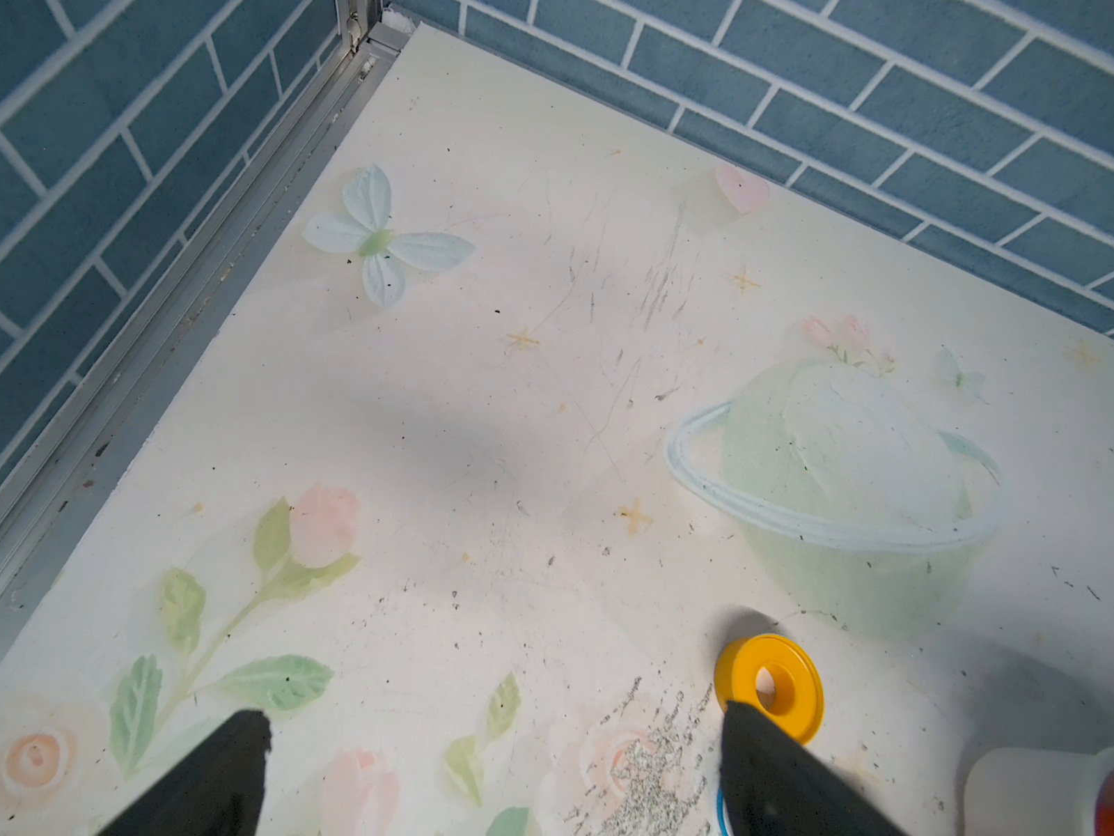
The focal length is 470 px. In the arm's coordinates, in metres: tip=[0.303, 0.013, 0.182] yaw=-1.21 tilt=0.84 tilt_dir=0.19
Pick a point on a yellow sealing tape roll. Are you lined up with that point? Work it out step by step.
Yellow sealing tape roll: pixel (768, 651)
Spot straight below the gripper: (432, 663)
Error right in the image ~ 0.194 m
Error up in the image ~ 0.004 m
Image right, in the arm's axes = (cos(yaw), sin(yaw)) = (cos(-1.21), sin(-1.21)) = (0.353, -0.936)
Image up, in the arm's axes = (-sin(yaw), cos(yaw)) = (0.936, 0.353)
Move = error right * image right + error up * image up = 0.194 * (0.353, -0.936) + 0.004 * (0.936, 0.353) = (0.072, -0.180) m
Goal = tip + move = (0.303, 0.013) + (0.072, -0.180) = (0.375, -0.167) m
Length of the move = sqrt(0.072**2 + (-0.180)**2) = 0.194 m
Lined up (within 0.02 m)? 0.194 >= 0.02, so no
